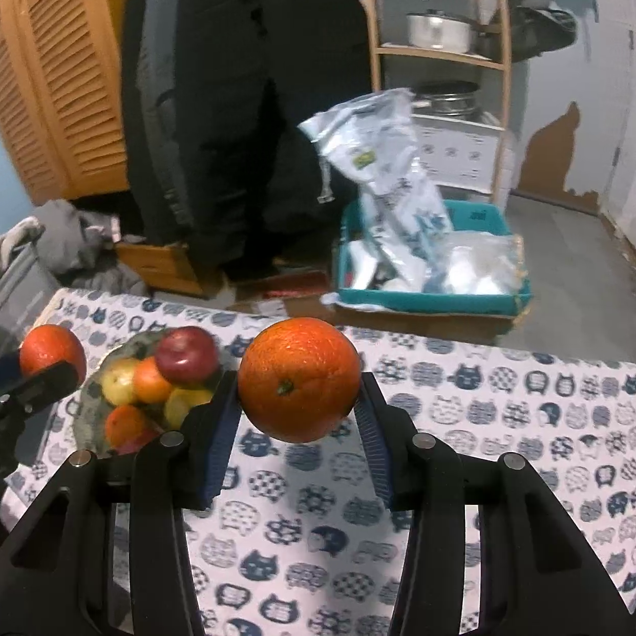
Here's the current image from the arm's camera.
**Question:** Applying a synthetic depth-of-field filter focused right near the lens, which would lose less detail, the dark red apple seen at column 187, row 357 or the orange seen at column 298, row 380?
**Answer:** The orange

**Question:** Of the statements the orange seen at column 298, row 380 is nearer or the dark red apple seen at column 187, row 357 is nearer, regarding closeness to the lens, which one is an error?
**Answer:** The dark red apple is nearer

**Question:** If I poke the left side of the dark red apple seen at column 187, row 357, as seen in the image, does it move closer to the orange seen at column 298, row 380?
**Answer:** Yes

**Question:** If a tool sweeps the orange seen at column 298, row 380 leftward in the camera image, does the orange seen at column 298, row 380 get closer to the dark red apple seen at column 187, row 357?
**Answer:** Yes

